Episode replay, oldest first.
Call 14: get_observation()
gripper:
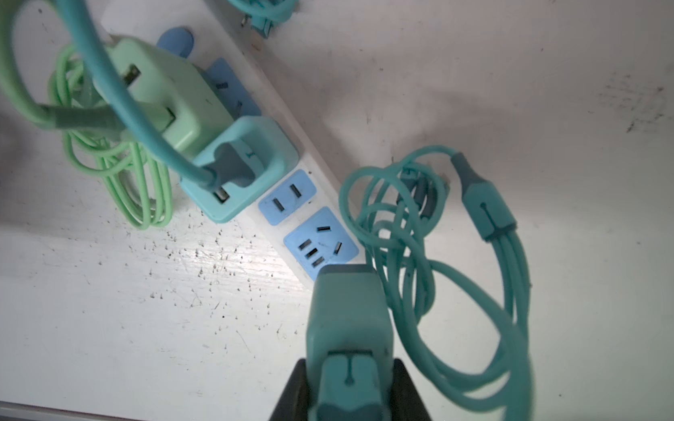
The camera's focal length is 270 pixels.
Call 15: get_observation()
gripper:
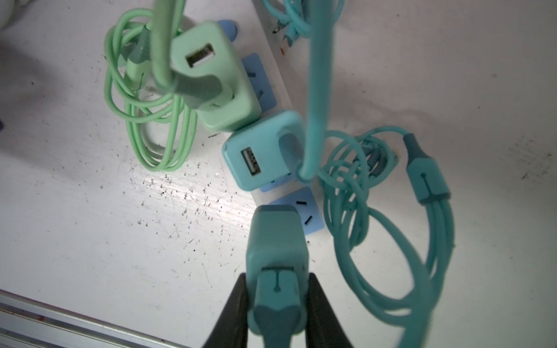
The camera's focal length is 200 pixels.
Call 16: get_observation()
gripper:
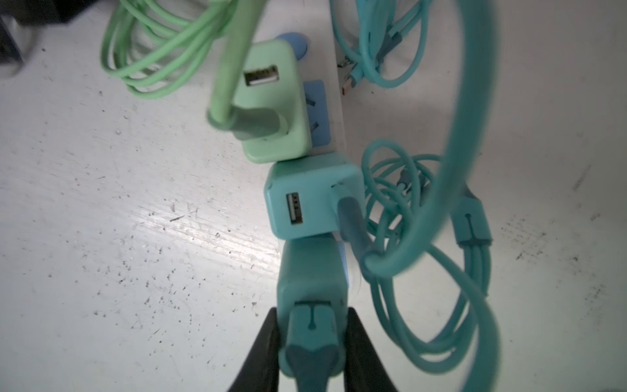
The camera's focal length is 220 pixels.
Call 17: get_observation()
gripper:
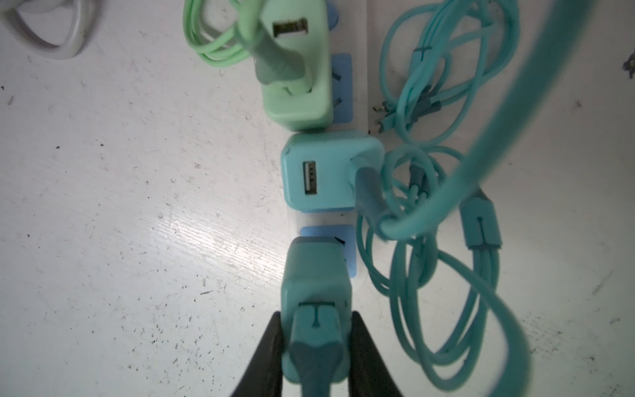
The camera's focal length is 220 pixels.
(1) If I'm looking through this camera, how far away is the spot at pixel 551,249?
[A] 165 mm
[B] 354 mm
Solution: [A] 165 mm
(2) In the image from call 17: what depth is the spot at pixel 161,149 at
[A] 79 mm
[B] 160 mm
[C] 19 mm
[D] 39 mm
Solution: [B] 160 mm
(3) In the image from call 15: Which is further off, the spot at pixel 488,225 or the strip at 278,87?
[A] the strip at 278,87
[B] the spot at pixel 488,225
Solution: [B] the spot at pixel 488,225
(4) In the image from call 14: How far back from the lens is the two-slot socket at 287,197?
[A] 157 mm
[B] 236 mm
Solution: [A] 157 mm
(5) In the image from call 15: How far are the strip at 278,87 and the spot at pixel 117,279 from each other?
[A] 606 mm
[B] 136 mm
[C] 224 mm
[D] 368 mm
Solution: [C] 224 mm
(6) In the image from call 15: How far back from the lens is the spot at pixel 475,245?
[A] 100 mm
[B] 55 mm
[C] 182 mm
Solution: [C] 182 mm
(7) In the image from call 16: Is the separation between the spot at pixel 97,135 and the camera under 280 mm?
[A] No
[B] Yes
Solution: [B] Yes
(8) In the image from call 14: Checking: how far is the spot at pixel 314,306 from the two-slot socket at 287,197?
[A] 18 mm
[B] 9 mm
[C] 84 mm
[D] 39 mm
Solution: [C] 84 mm
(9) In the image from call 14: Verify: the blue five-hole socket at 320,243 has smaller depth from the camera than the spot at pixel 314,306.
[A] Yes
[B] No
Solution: [B] No
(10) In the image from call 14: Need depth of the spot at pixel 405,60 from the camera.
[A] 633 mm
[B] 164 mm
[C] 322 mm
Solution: [B] 164 mm
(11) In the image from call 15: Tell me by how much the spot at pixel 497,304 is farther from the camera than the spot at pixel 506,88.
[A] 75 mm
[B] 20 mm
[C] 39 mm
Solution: [C] 39 mm
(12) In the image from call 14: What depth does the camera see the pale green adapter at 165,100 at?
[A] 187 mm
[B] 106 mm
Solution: [B] 106 mm
